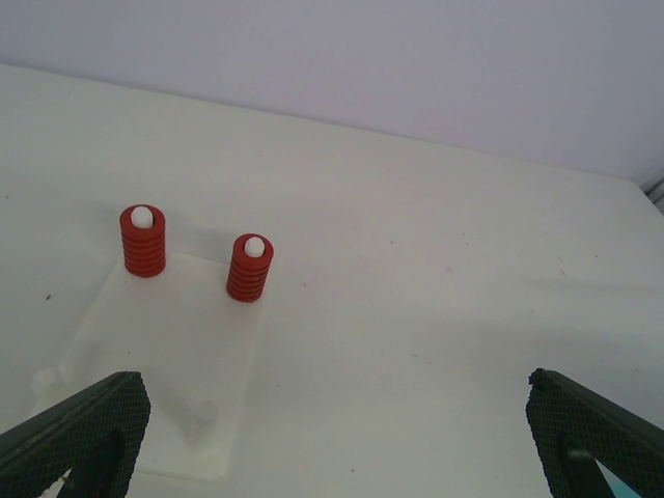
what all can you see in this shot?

Two red ribbed cylinders with white rounded tips, a thin pale plate or sheet under them, a white tabletop, a plain wall and two dark gripper fingers.

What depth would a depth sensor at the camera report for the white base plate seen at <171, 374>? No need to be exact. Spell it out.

Twenty-eight centimetres.

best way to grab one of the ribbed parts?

Grip it gently around its sides.

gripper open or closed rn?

Open, fingers well apart.

